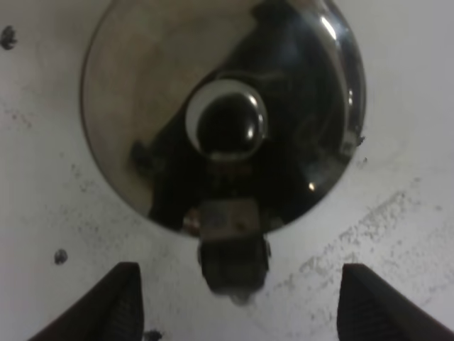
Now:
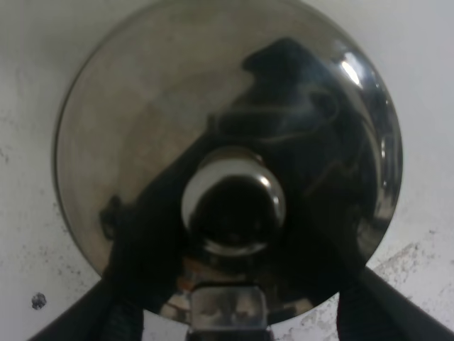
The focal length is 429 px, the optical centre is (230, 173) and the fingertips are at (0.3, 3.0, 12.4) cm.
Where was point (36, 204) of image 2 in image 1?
[56, 166]
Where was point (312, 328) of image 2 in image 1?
[310, 274]
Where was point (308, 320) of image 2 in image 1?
[307, 266]
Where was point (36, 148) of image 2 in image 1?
[56, 115]
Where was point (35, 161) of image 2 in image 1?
[55, 126]
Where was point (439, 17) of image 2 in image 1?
out of view
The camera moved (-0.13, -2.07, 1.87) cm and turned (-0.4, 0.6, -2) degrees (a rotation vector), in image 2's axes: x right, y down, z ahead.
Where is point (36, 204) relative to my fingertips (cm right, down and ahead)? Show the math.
Same point in image 1: (56, 166)
Lens distortion: small
Corrected for the turn = (56, 166) rotated by (0.4, -0.6, 2) degrees = (51, 157)
Shift in y = 157 - 204 = -47 px
Pixels from centre = 157 - 173 = -16 px
Depth = (focal length * move down - pixels from centre * move ahead) / shift = (429 * (-2.07) - (-16) * 1.87) / (-47) = (-888.03 - (-29.92)) / (-47) = -858.11 / (-47) = 18.3 cm
Right of the camera = (x - centre x) * depth / focal length = (36 - 230) * 18.3 / 429 = -8.3 cm
Down from the camera = (y - centre y) * depth / focal length = (204 - 173) * 18.3 / 429 = 1.3 cm
Offset = (right, down, depth) - fingertips = (-8.3, 1.3, 18.3) - (0.3, 3.0, 12.4) = (-8.6, -1.7, 5.9) cm
Is that point where the fingertips would close? no
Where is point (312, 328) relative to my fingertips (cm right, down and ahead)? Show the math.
Same point in image 1: (310, 274)
Lens distortion: small
Corrected for the turn = (310, 274) rotated by (0.4, -0.6, 2) degrees = (302, 273)
Shift in y = 273 - 328 = -55 px
Pixels from centre = 273 - 173 = 100 px
Depth = (focal length * move down - pixels from centre * move ahead) / shift = (429 * (-2.07) - 100 * 1.87) / (-55) = (-888.03 - 187) / (-55) = -1075.03 / (-55) = 19.5 cm
Right of the camera = (x - centre x) * depth / focal length = (312 - 230) * 19.5 / 429 = 3.7 cm
Down from the camera = (y - centre y) * depth / focal length = (328 - 173) * 19.5 / 429 = 7.0 cm
Offset = (right, down, depth) - fingertips = (3.7, 7.0, 19.5) - (0.3, 3.0, 12.4) = (3.4, 4.0, 7.1) cm
Is that point where the fingertips would close? no
